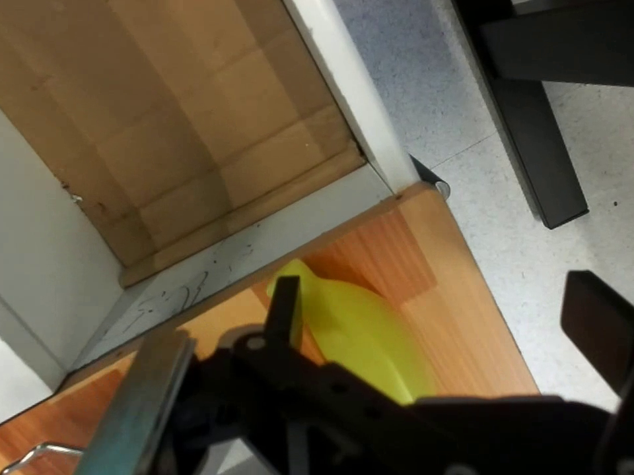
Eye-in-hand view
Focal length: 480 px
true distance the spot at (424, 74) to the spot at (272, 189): 53.9 cm.
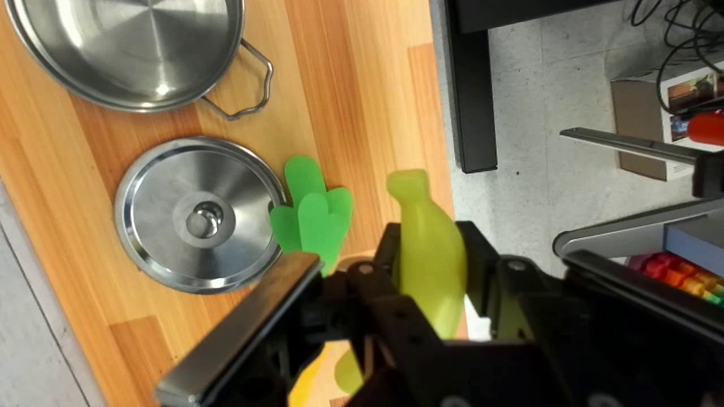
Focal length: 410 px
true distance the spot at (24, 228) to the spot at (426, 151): 23.3 cm.
